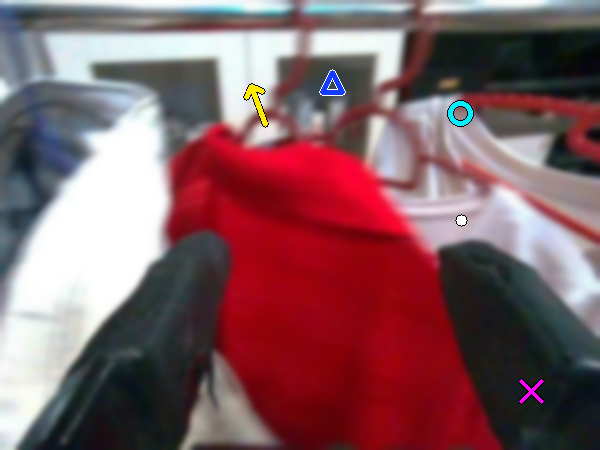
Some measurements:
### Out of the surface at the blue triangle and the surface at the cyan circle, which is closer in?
the surface at the cyan circle

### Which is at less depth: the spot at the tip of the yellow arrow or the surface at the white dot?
the surface at the white dot

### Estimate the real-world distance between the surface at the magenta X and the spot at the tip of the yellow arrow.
886 millimetres

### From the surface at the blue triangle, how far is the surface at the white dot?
746 millimetres

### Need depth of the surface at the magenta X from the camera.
63 millimetres

